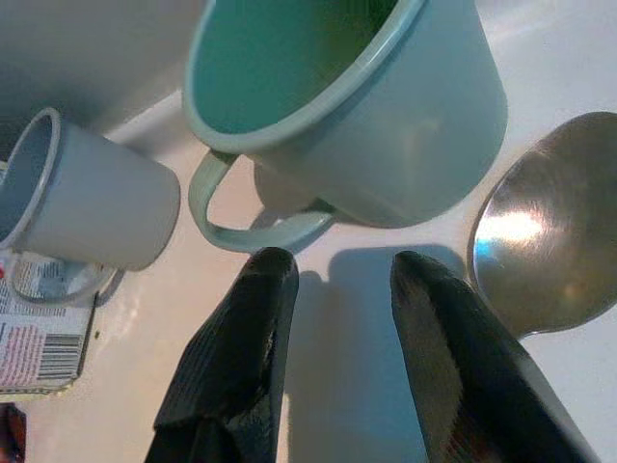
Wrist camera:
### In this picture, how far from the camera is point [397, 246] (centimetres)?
15 centimetres or so.

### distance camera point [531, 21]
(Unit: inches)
Roughly 6 inches.

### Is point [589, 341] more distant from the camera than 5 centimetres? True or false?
True.

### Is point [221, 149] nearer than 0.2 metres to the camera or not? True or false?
True.

